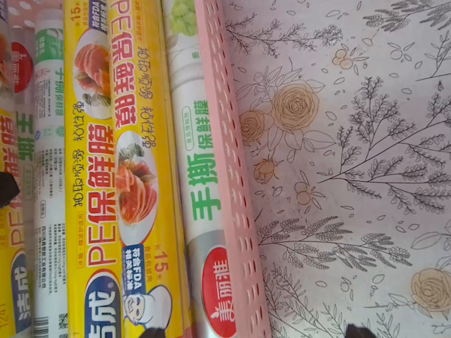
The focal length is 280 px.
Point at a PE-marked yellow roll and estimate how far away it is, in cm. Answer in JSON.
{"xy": [156, 304], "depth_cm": 16.3}
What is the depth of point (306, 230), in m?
0.22
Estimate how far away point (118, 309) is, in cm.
17.9
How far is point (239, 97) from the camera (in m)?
0.25
